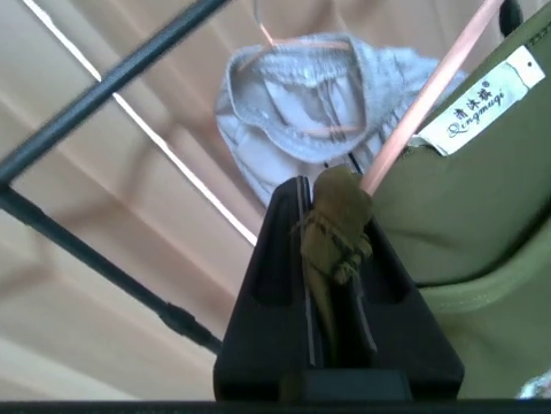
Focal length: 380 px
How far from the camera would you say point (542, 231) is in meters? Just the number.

0.191

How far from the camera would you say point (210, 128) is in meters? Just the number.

0.659

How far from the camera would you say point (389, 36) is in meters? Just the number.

0.798

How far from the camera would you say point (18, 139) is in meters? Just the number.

0.553

